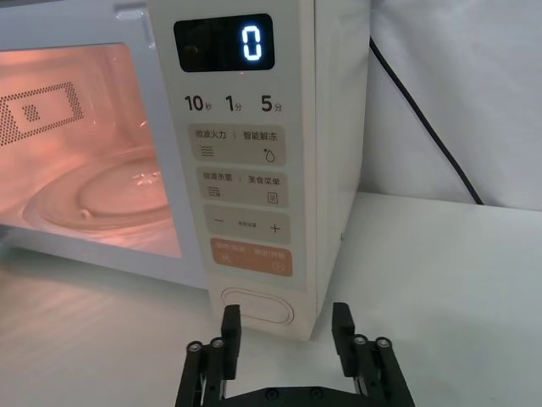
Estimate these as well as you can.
[INFO] camera proximity the surface at (275, 180) vs the cream oval button: The surface at (275, 180)
[INFO] estimated depth of the surface at (530, 148): 38 cm
